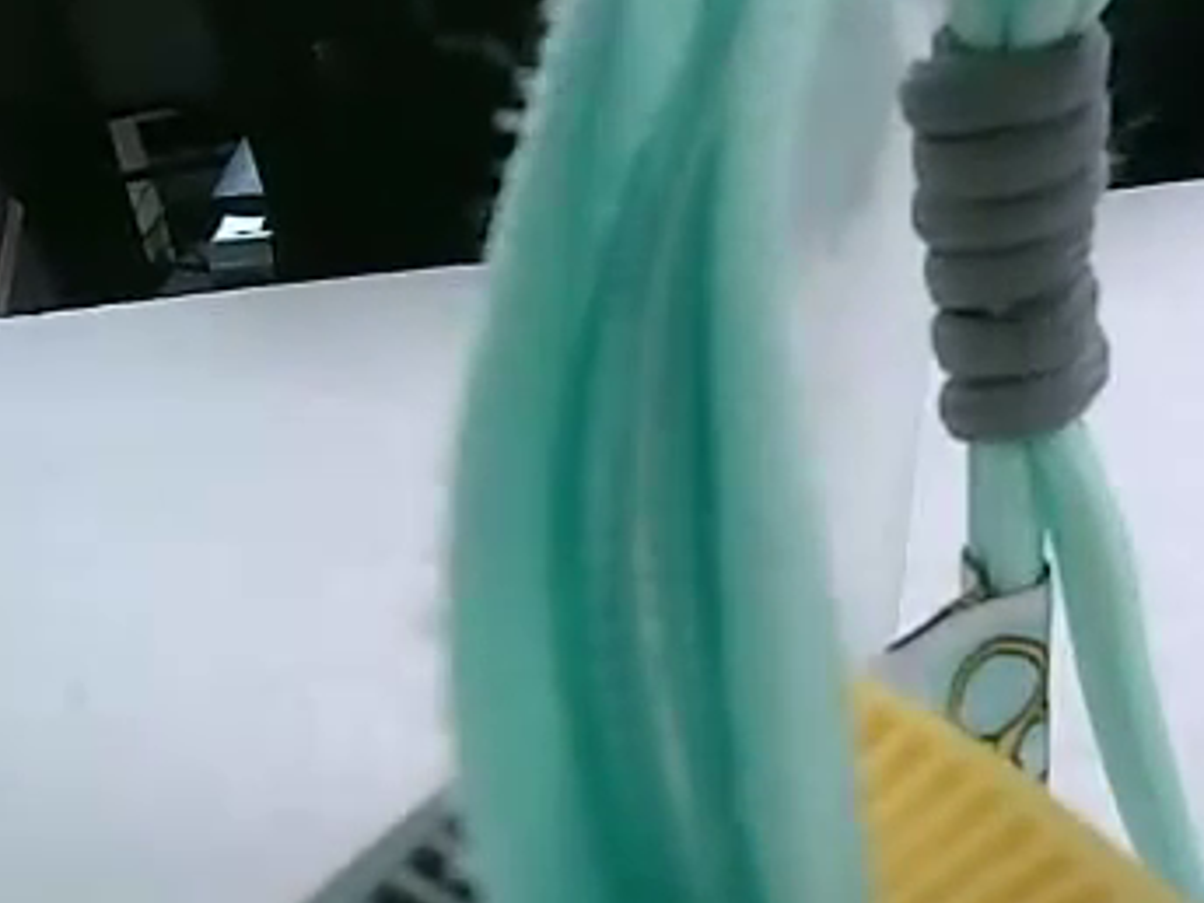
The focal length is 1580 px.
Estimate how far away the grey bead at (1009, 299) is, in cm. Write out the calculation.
Real span ≈ 3.2 cm
Edge pixels: (1004, 52), (1013, 437)
Span in the image = sqrt((1013 - 1004)^2 + (437 - 52)^2) = 385 px
Distance from the camera = focal length * real span / span in the image = 1580 * 3.2 / 385 = 13.1 cm
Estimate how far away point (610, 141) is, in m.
0.095
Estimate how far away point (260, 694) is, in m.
0.333
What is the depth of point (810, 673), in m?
0.095
